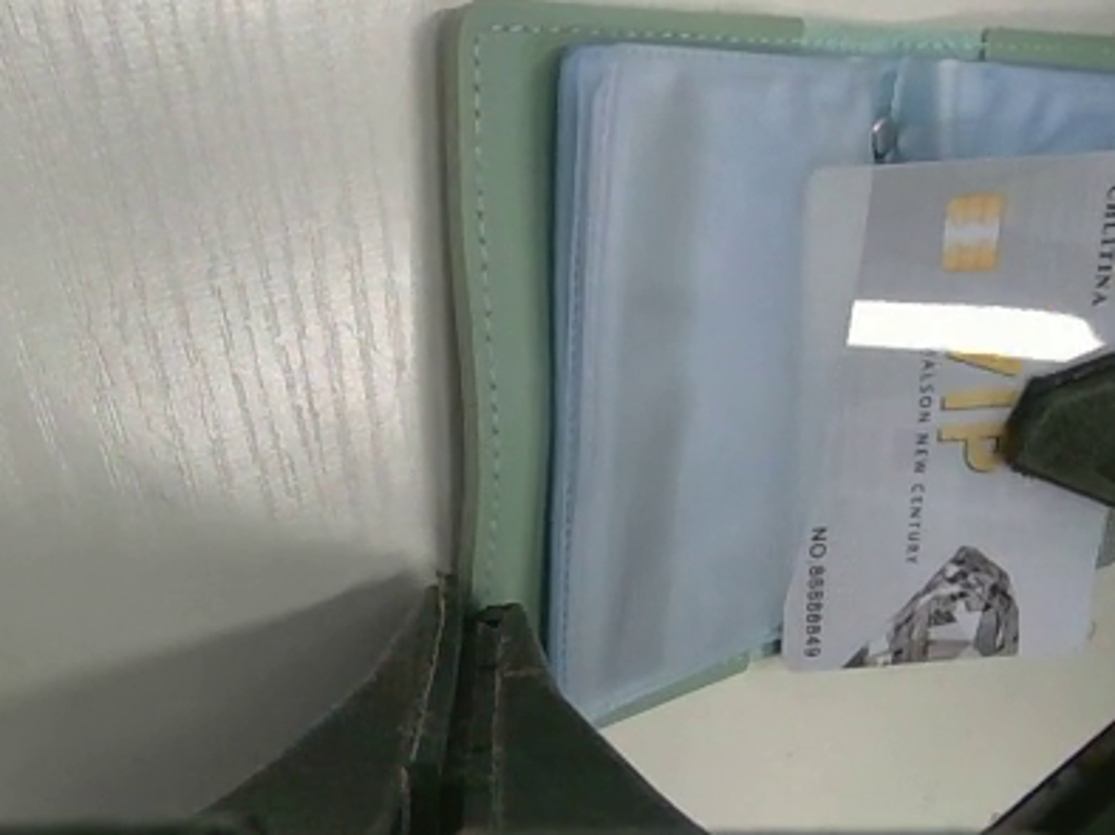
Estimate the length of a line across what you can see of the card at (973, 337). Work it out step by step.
Real span ≈ 8.3 cm
Opposite edges: (955, 657), (983, 163)
Span in the image = √((983 - 955)² + (657 - 163)²) = 495 px
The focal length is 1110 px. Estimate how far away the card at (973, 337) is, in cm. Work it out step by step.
Depth = focal length · real span / span in the image = 1110 · 8.3 / 495 = 18.6 cm
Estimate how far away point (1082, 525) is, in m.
0.19
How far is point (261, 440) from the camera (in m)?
0.13
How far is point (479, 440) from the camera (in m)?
0.14
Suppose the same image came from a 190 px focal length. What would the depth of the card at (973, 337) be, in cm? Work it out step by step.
Depth = focal length · real span / span in the image = 190 · 8.3 / 495 = 3.2 cm
